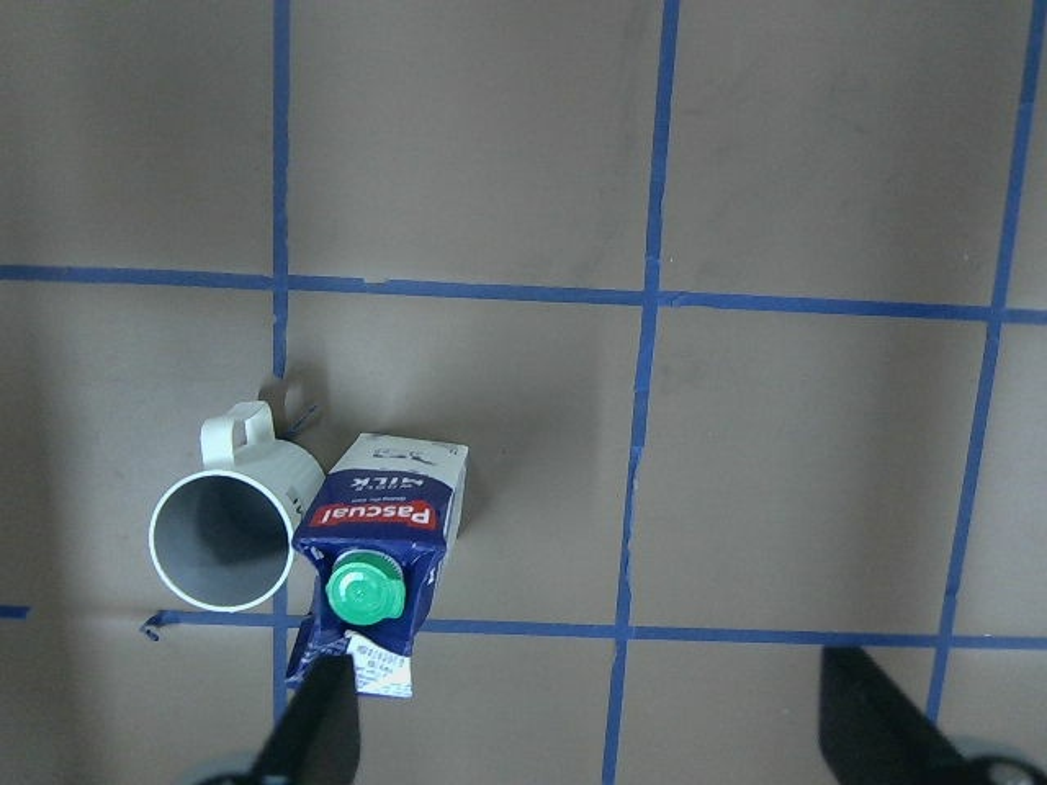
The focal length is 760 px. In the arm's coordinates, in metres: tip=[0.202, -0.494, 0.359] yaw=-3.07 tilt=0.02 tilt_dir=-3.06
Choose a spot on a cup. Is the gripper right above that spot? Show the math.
Cup: pixel (223, 524)
Going straight down, the gripper lands at: (533, 418)
Error right in the image ≈ -0.208 m
Error up in the image ≈ -0.062 m
Image right, in the arm's axes = (cos(yaw), sin(yaw)) = (cos(-3.07), sin(-3.07)) = (-0.997, -0.072)
Image up, in the arm's axes = (-sin(yaw), cos(yaw)) = (0.072, -0.997)
Move = error right × image right + error up × image up = -0.208 × (-0.997, -0.072) + (-0.062) × (0.072, -0.997) = (0.203, 0.077) m
Goal = tip + move = (0.202, -0.494) + (0.203, 0.077) = (0.405, -0.417) m
Distance to move = √(0.203² + 0.077²) = 0.217 m
Lined up (within 0.02 m)? 0.217 ≥ 0.02, so no
